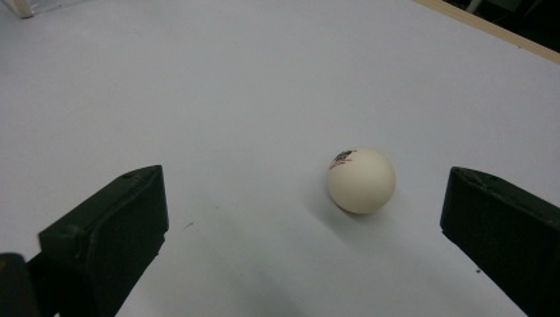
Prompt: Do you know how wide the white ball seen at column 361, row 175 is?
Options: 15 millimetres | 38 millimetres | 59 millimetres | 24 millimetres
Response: 38 millimetres

